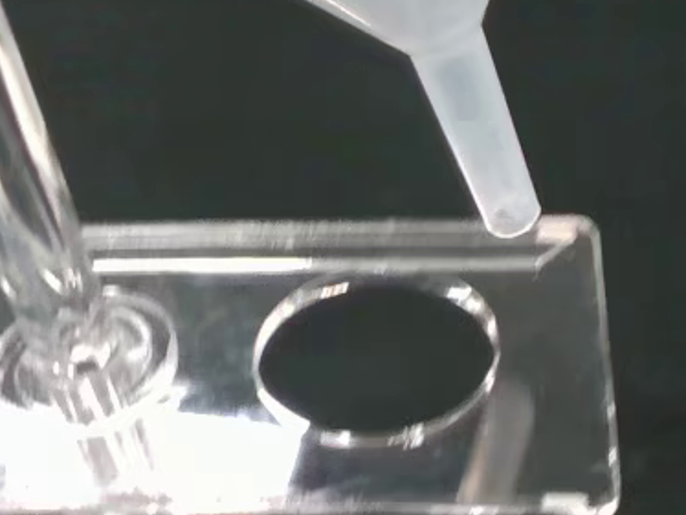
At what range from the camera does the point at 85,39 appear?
715 mm

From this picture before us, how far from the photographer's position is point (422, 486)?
0.181 meters

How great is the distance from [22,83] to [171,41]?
1.738 ft

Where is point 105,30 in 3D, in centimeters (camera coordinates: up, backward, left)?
(14.1, -72.2, 14.7)

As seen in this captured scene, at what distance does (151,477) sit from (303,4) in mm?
562

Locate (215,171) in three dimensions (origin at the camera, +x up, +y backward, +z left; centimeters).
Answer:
(4.4, -58.8, 6.6)

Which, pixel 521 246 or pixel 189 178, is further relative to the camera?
pixel 189 178

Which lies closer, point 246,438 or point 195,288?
point 246,438

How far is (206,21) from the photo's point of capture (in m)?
0.715

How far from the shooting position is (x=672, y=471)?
39.8 centimetres

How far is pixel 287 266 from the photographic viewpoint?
0.758ft

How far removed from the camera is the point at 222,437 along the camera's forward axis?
0.643ft

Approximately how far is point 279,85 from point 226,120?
0.138 ft

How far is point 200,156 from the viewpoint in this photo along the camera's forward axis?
60.0 cm

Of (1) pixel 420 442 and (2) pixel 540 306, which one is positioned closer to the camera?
(1) pixel 420 442

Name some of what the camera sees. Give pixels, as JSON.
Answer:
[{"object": "clear plastic rack", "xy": [364, 437]}, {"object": "glass tube", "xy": [6, 180]}]

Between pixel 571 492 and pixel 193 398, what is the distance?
2.78 inches

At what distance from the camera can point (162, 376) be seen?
0.210 m
